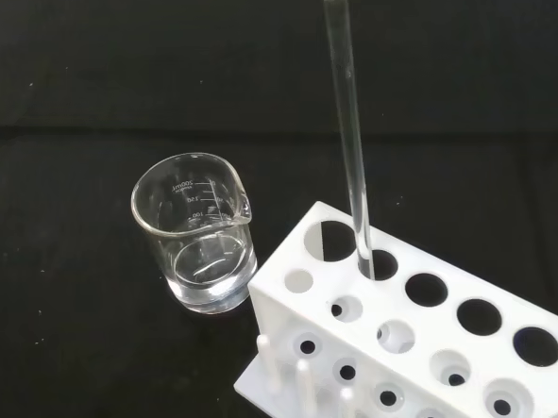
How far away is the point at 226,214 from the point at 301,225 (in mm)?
86

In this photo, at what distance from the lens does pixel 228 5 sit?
658 millimetres

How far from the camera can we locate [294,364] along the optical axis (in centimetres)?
36.8

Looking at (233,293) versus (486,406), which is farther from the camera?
(233,293)

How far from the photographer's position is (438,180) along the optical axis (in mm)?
465

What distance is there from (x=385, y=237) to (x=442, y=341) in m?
0.07

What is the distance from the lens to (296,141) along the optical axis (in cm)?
50.9

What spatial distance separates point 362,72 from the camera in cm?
55.9

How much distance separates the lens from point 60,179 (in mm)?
505

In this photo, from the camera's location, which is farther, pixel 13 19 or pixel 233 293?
pixel 13 19

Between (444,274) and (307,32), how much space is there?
0.38 m

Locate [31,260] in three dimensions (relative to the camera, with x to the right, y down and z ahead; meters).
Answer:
(-0.193, 0.041, 0.451)

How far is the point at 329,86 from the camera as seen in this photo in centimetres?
55.1

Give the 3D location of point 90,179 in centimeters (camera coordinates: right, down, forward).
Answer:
(-16.4, -2.5, 50.1)

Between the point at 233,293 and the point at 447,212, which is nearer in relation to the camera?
the point at 233,293

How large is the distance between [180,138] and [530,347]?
0.34 meters

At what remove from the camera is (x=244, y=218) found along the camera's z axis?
340 millimetres

